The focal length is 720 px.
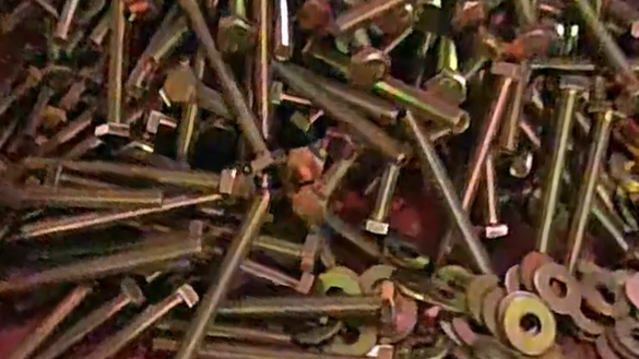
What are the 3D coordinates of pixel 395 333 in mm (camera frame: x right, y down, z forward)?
(32, 66, 307)

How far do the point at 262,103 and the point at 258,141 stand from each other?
0.064 ft

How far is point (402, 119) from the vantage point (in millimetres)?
321

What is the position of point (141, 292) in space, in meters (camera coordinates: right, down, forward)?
(-0.077, 0.049, 0.304)

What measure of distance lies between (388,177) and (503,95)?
6.4cm

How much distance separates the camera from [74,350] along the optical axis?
0.297 metres

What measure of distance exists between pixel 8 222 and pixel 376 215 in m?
0.172

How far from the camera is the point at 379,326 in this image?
309 millimetres

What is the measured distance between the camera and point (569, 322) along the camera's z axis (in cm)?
32.1

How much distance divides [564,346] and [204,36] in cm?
21.6

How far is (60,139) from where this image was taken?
1.193 ft

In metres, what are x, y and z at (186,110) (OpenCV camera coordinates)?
(-0.066, -0.033, 0.352)

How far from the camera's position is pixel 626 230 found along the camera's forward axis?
1.165 feet

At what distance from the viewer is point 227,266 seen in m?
0.312

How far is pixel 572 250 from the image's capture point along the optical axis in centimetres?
33.7

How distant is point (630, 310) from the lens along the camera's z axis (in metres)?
0.330
